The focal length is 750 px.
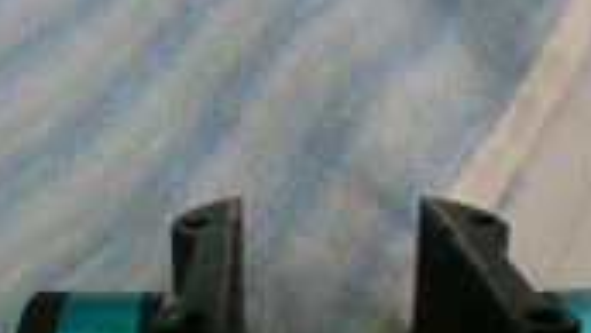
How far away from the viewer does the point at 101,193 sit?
0.397ft

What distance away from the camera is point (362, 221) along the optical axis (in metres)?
0.120

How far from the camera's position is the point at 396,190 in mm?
123

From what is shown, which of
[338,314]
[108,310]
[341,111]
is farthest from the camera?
[341,111]

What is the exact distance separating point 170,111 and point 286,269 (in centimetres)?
3.7

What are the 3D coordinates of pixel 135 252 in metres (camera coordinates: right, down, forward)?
(-0.025, 0.014, 0.115)

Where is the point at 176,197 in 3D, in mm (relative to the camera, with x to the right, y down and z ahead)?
(-19, 5, 121)

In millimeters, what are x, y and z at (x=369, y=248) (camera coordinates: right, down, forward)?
(11, 13, 118)

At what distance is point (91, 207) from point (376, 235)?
0.046 meters

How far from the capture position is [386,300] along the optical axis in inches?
4.44

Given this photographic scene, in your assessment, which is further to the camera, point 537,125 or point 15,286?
point 537,125

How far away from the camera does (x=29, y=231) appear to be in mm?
117

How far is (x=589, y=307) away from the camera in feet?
0.252

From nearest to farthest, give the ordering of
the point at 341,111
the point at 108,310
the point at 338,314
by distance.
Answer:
the point at 108,310
the point at 338,314
the point at 341,111

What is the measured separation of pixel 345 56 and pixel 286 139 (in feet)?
0.072

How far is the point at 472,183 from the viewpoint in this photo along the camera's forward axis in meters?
0.126

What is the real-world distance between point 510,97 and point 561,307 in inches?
2.83

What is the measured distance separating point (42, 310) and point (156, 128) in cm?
5.5

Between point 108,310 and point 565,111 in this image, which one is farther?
point 565,111

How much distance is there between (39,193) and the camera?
12.1cm

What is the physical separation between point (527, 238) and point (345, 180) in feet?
0.100

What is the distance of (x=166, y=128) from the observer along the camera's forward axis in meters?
0.129

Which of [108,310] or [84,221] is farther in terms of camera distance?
[84,221]
